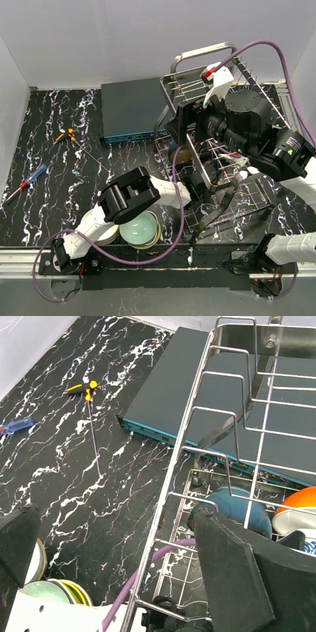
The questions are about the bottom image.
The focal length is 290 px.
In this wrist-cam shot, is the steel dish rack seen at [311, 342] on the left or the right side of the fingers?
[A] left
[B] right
B
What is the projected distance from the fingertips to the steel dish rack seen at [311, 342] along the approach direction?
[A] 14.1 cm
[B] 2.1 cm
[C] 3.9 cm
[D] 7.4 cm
A
